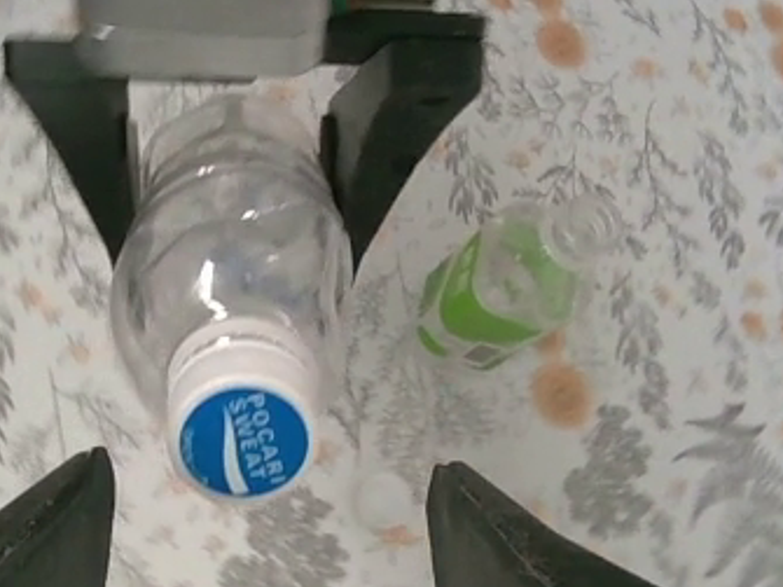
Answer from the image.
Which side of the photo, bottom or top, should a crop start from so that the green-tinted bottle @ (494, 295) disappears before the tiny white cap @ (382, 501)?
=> Top.
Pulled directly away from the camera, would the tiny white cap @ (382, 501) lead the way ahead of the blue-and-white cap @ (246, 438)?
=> Yes.
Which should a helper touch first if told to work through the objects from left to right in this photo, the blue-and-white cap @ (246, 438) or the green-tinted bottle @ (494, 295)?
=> The blue-and-white cap.
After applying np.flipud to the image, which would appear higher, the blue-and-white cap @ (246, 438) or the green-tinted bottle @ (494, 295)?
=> The blue-and-white cap.
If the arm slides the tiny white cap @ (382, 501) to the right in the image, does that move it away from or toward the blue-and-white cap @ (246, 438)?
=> Away from.
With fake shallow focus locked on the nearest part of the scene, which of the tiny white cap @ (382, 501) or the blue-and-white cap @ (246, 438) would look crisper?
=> The blue-and-white cap.
